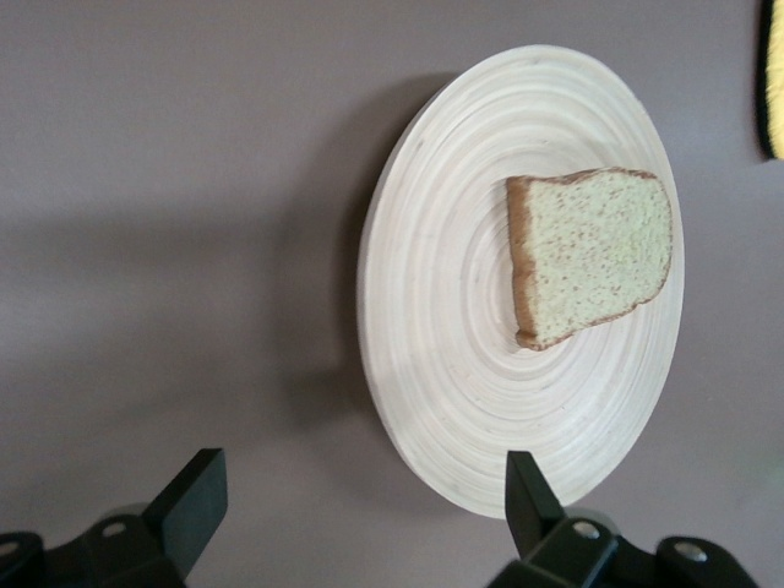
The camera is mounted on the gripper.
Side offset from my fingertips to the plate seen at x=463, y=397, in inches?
2.1 right
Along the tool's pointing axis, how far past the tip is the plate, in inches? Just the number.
5.3
